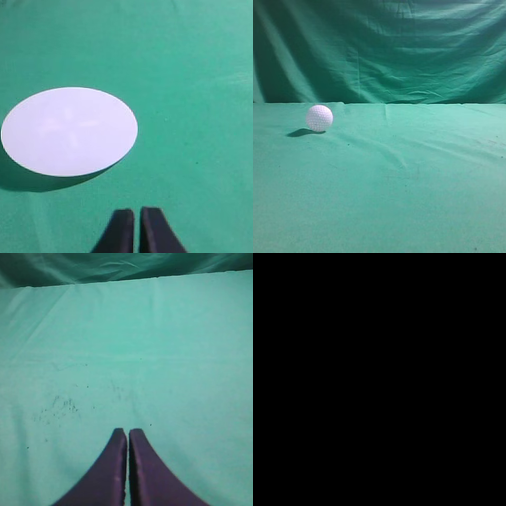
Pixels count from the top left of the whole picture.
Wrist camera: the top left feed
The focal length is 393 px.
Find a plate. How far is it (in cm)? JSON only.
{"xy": [69, 130], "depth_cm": 34.3}
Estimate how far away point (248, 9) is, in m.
0.503
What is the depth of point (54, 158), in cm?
31.8
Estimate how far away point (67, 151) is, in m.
0.325
